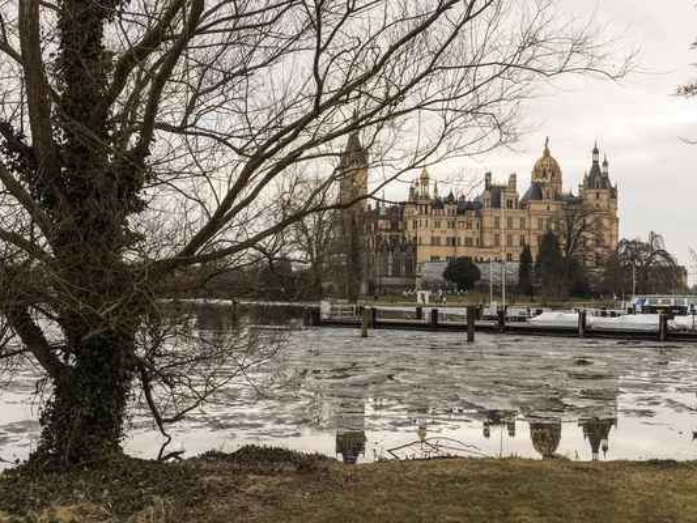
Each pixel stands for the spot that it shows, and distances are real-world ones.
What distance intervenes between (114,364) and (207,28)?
12.0 ft

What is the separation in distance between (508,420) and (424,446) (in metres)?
3.06

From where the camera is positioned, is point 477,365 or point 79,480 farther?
point 477,365

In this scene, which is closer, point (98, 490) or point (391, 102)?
point (98, 490)

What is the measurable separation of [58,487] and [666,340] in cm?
3610

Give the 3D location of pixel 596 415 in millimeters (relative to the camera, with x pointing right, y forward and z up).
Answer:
(4669, 14724, -2887)

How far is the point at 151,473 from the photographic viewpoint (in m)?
7.67

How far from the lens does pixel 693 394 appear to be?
59.2 feet

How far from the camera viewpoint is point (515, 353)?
3006 centimetres

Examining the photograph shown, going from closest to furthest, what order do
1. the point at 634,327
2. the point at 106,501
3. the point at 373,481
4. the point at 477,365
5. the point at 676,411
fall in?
the point at 106,501
the point at 373,481
the point at 676,411
the point at 477,365
the point at 634,327

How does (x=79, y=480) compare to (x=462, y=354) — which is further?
(x=462, y=354)

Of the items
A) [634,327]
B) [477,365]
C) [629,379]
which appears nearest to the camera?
[629,379]

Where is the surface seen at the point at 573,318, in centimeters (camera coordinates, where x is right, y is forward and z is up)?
(1363, 4749, -345)

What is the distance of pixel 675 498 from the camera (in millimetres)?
7252

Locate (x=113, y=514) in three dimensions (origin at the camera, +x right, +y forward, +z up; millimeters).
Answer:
(-1883, 6317, -2024)

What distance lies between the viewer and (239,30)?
26.4 feet

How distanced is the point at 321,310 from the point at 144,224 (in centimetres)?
4424

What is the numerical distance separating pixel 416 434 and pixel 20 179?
727 cm

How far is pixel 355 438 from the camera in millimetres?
12179

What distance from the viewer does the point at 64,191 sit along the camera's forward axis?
27.2ft

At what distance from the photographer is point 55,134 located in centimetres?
832

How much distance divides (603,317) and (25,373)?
38.3 meters

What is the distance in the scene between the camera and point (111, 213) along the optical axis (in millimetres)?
7725
